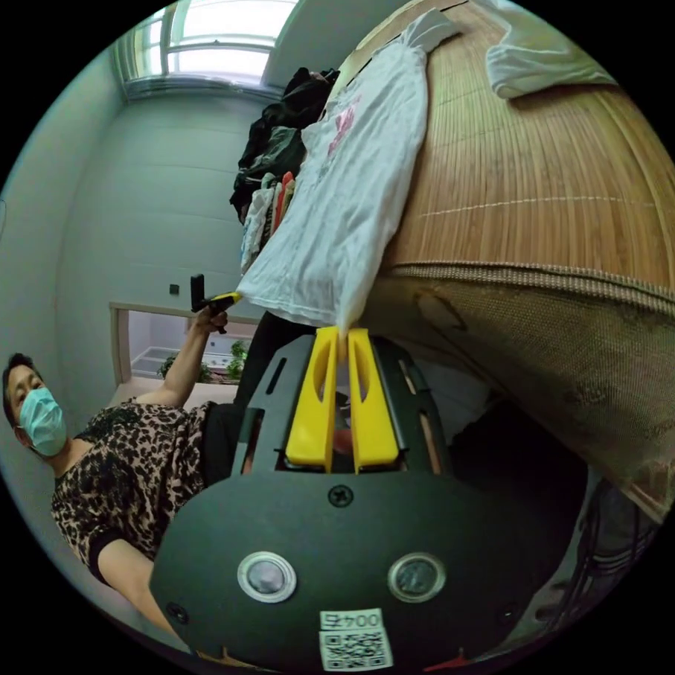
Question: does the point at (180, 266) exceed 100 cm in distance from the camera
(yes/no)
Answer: yes

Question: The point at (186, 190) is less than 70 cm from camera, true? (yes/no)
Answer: no

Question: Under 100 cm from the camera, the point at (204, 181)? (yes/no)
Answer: no

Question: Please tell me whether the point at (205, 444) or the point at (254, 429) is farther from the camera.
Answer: point at (205, 444)

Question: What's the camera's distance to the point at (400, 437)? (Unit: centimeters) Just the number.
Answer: 6.3

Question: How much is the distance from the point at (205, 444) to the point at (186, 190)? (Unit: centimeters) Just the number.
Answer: 269.2

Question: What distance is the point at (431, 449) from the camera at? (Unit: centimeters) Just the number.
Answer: 6.0

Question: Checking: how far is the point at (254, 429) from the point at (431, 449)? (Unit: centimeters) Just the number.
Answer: 6.3

